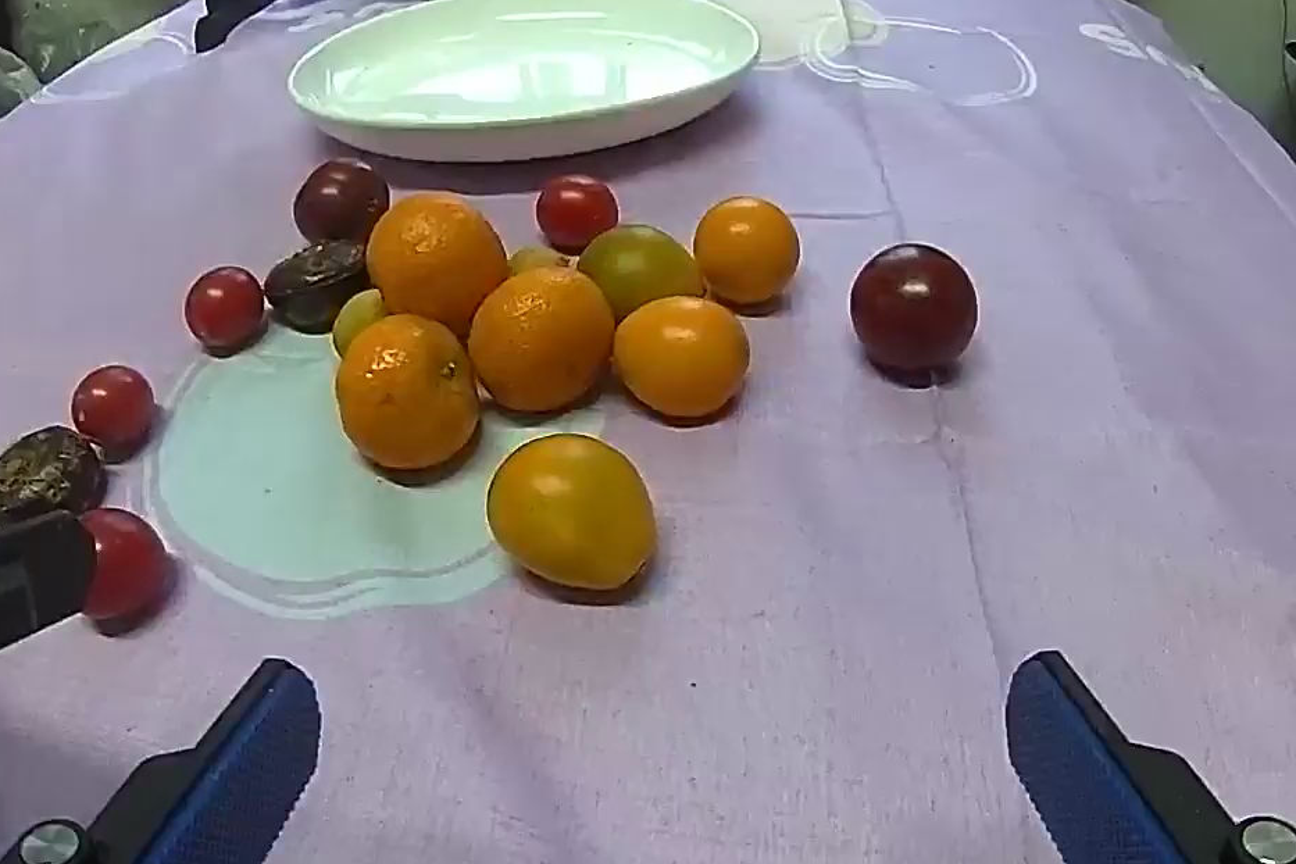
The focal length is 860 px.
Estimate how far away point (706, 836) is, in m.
0.16
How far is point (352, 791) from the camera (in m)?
0.17
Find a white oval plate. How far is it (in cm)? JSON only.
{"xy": [550, 68], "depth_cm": 47.5}
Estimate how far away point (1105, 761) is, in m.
0.08
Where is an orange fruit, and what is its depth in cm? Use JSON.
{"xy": [403, 375], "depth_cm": 22.4}
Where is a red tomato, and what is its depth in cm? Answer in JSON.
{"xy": [227, 307], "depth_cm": 27.8}
